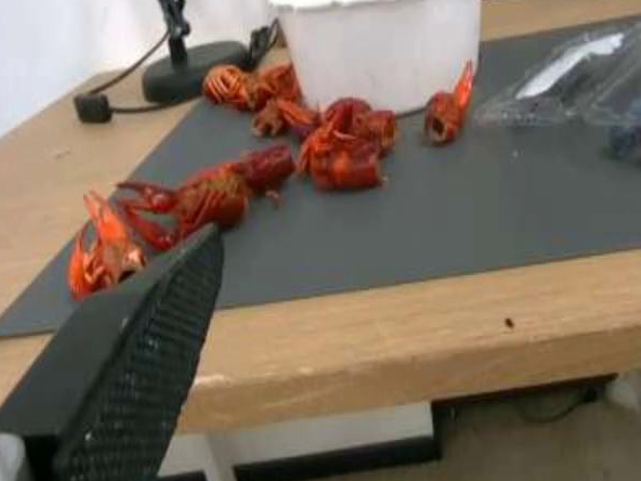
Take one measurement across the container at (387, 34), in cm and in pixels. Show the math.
True size ≈ 18.2 cm
Endpoints: (291, 54), (480, 15)
Apparent size = √((480 − 291)² + (54 − 15)²) = 193 px
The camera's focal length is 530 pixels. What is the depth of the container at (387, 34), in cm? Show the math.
Distance from the camera = focal length × true size / apparent size = 530 × 18.2 / 193 = 50.0 cm
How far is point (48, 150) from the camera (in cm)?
62.3
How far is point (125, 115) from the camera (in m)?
0.677
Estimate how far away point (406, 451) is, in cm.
119.2
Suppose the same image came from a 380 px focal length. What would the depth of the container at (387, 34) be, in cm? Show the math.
Distance from the camera = focal length × true size / apparent size = 380 × 18.2 / 193 = 35.8 cm
